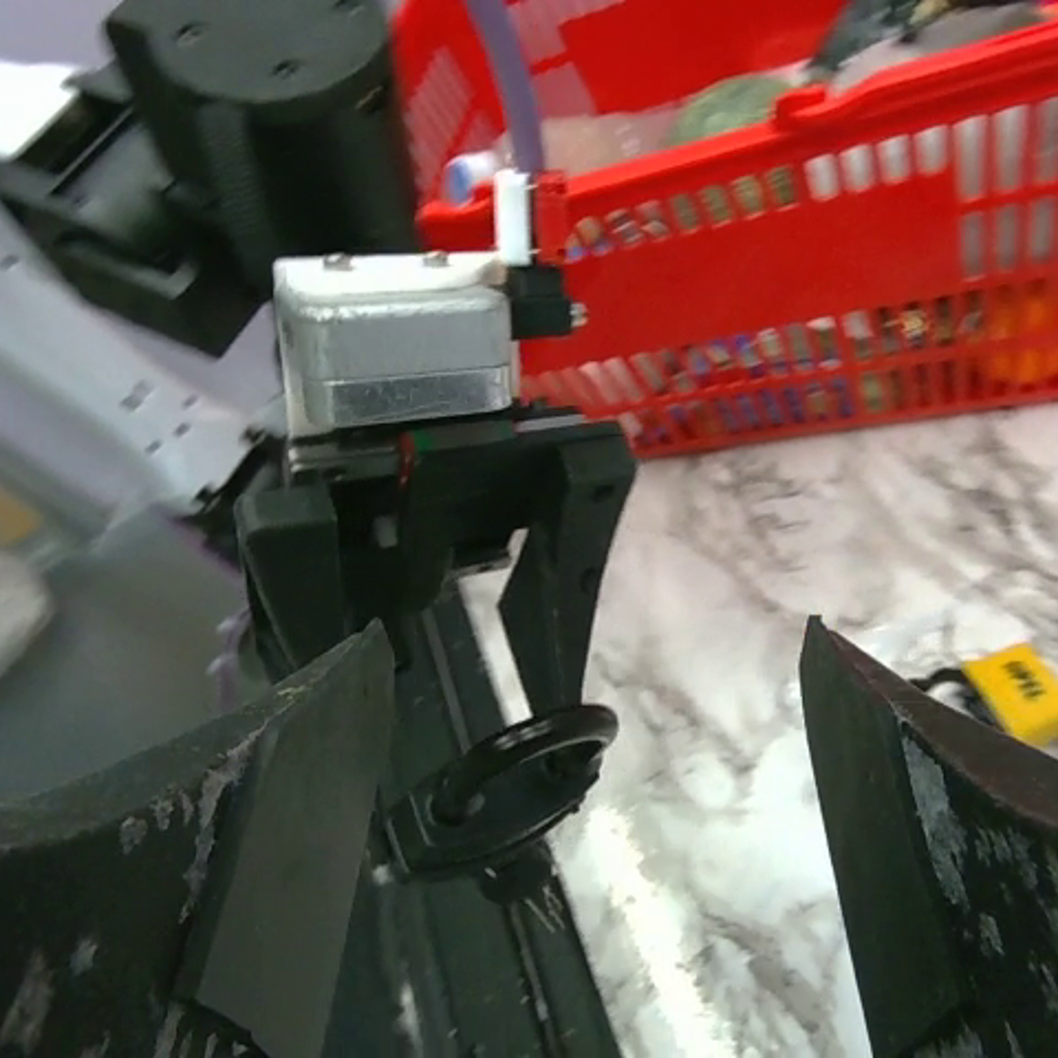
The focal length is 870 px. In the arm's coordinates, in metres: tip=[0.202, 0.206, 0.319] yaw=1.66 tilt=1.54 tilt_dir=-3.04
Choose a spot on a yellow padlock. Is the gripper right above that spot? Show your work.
Yellow padlock: pixel (1021, 691)
Where the gripper would land: (866, 983)
Error right in the picture: about 0.093 m
Error up in the picture: about 0.108 m
Picture right, in the arm's axes = (cos(yaw), sin(yaw)) = (cos(1.66), sin(1.66)) = (-0.089, 0.996)
Picture up, in the arm's axes = (-sin(yaw), cos(yaw)) = (-0.996, -0.089)
Move = error right * picture right + error up * picture up = 0.093 * (-0.089, 0.996) + 0.108 * (-0.996, -0.089) = (-0.116, 0.083) m
Goal = tip + move = (0.202, 0.206) + (-0.116, 0.083) = (0.086, 0.289) m
Length of the move = sqrt((-0.116)^2 + 0.083^2) = 0.143 m
Lined up (within 0.02 m)? 0.143 >= 0.02, so no
